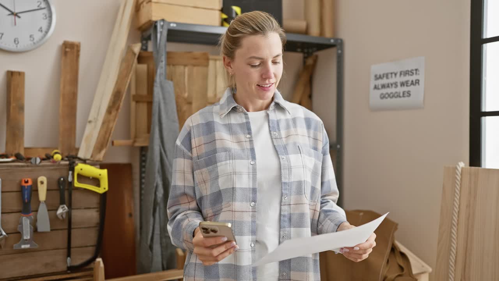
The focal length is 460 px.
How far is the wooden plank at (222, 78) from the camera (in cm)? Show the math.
Opposite edges: (220, 58), (219, 99)
Actual span ≈ 24.5 cm
Apparent span = √((220 - 219)² + (99 - 58)²) = 41 px
Distance = focal length · actual span / apparent span = 460 · 24.5 / 41 = 274.9 cm
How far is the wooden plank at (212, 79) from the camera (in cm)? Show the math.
Opposite edges: (211, 55), (211, 103)
Actual span ≈ 28.7 cm
Apparent span = 103 - 55 = 48 px
Distance = focal length · actual span / apparent span = 460 · 28.7 / 48 = 275.0 cm
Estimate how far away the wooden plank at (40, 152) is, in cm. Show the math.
Opposite edges: (24, 148), (56, 148)
Actual span ≈ 17.9 cm
Apparent span = 56 - 24 = 32 px
Distance = focal length · actual span / apparent span = 460 · 17.9 / 32 = 257.3 cm
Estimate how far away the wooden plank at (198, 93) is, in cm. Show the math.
Opposite edges: (199, 66), (199, 109)
Actual span ≈ 25.6 cm
Apparent span = 109 - 66 = 43 px
Distance = focal length · actual span / apparent span = 460 · 25.6 / 43 = 273.9 cm
